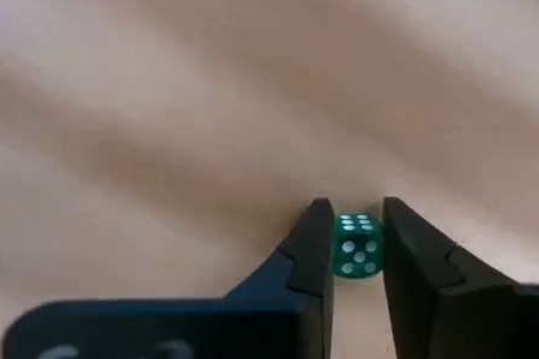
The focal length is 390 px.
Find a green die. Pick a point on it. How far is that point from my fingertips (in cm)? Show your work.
Where the fingertips would meet: at (354, 213), depth ~ 10.9 cm
Green die: at (352, 224), depth ~ 11.0 cm
Forward = object depth - fingertip depth = 11.0 - 10.9 = 0.1 cm
Right of the fingertips ~ 0.0 cm
Down from the fingertips ~ 0.3 cm
Straight-line distance = sqrt(forward**2 + right**2 + down**2) = sqrt(0.1**2 + 0.0**2 + 0.3**2) = 0.3 cm
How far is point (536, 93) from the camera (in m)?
0.120
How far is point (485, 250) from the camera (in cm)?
13.0
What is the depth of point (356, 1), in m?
0.107
